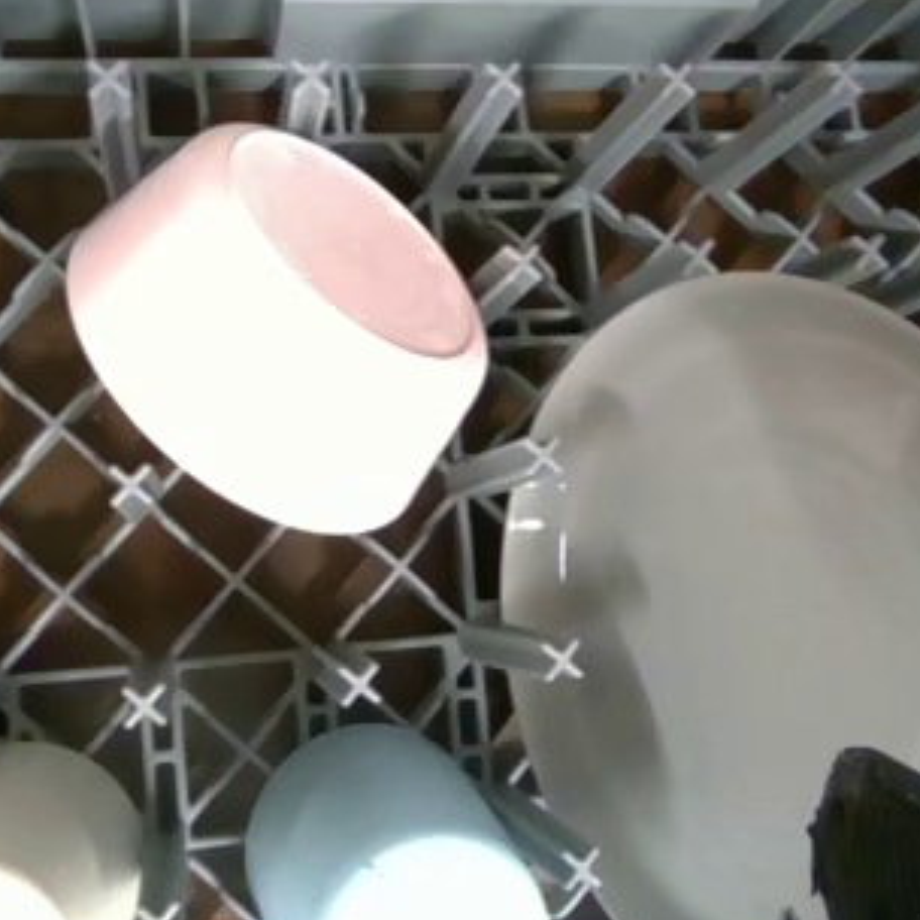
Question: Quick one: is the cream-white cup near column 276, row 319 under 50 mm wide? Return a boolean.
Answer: false

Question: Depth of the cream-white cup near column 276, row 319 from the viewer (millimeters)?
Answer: Estimated at 230 mm.

